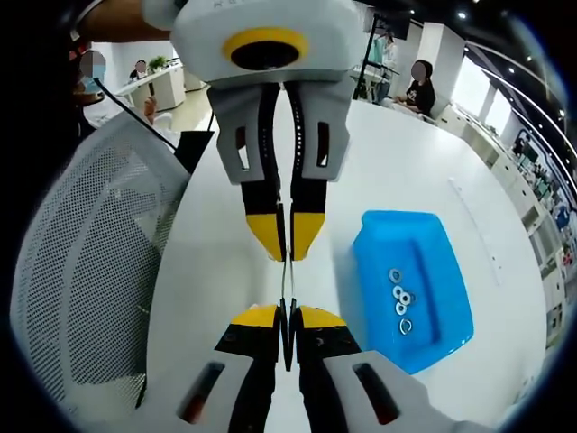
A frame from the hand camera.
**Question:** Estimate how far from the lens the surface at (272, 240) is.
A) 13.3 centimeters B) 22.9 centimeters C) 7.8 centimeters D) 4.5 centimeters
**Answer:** A

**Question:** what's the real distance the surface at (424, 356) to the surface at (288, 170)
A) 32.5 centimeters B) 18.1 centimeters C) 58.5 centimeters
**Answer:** A

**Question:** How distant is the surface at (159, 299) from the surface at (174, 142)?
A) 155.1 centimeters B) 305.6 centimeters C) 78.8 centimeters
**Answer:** C

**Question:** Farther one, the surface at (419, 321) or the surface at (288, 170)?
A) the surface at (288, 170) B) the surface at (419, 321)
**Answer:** A

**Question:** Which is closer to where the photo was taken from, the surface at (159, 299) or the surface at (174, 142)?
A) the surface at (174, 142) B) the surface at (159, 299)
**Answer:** B

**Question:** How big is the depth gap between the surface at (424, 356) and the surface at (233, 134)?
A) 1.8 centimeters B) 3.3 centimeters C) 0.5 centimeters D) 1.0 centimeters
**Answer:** B

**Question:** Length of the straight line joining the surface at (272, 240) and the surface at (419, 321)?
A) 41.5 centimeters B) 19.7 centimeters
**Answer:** B

